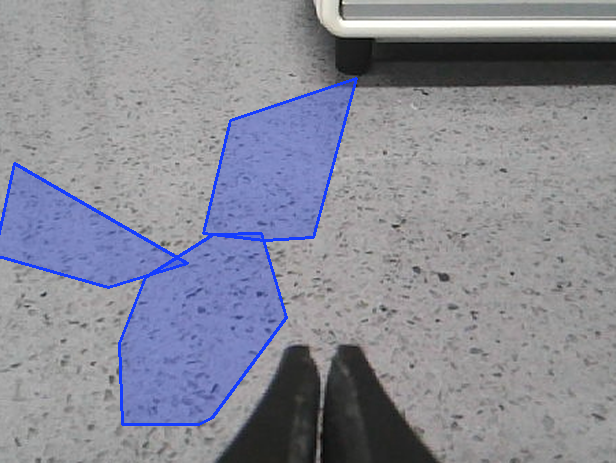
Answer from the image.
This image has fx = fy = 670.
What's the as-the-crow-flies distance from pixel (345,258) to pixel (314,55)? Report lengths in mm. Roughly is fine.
Approximately 164 mm.
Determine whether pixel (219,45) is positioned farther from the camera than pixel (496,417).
Yes.
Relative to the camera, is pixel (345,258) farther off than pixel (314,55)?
No.
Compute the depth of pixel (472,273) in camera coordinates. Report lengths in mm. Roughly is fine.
Approximately 207 mm.
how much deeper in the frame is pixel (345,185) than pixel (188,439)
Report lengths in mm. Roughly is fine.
Approximately 83 mm.
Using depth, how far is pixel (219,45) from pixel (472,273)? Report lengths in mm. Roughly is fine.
Approximately 210 mm.
